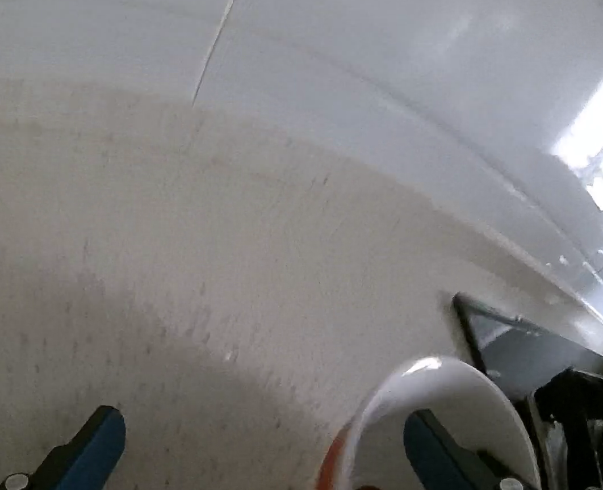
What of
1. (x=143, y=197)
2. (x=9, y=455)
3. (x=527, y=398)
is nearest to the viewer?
(x=9, y=455)

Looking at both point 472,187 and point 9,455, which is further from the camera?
point 472,187

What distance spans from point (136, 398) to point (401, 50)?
25.0cm

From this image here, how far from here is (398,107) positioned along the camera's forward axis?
0.775 feet

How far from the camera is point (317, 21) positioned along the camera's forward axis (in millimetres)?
188

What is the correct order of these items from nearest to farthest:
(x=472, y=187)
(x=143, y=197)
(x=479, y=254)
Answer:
(x=143, y=197) < (x=472, y=187) < (x=479, y=254)

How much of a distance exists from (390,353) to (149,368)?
0.127 meters

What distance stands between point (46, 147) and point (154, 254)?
12.0 centimetres

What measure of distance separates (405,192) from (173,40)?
21.2cm

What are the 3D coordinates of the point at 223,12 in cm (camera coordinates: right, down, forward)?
(-4.1, -14.5, 17.4)

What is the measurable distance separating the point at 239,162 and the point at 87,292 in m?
0.142

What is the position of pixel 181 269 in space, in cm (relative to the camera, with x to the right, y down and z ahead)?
(-5.7, 1.1, 15.9)

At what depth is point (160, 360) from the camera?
0.122 m

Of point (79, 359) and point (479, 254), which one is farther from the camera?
point (479, 254)

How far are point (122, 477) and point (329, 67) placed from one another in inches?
9.59

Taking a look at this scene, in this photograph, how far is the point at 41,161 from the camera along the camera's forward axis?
0.167m

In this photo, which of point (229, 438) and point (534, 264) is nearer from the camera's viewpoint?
point (229, 438)

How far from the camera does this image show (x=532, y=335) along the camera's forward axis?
11.90 inches

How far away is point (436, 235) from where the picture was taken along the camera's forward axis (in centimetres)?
31.4

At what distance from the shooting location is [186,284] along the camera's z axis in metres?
0.154

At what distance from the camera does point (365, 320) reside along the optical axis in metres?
0.191

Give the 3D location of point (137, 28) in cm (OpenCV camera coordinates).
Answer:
(-9.4, -14.0, 16.8)

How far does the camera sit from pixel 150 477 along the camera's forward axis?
8.8cm
